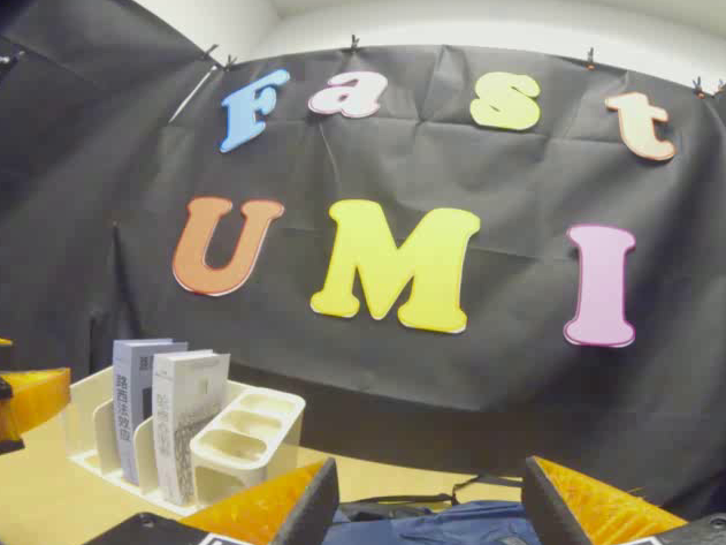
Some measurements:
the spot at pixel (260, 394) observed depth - 0.572 meters
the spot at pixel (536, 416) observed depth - 0.674 meters
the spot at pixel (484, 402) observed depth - 0.704 meters
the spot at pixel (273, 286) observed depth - 0.899 meters
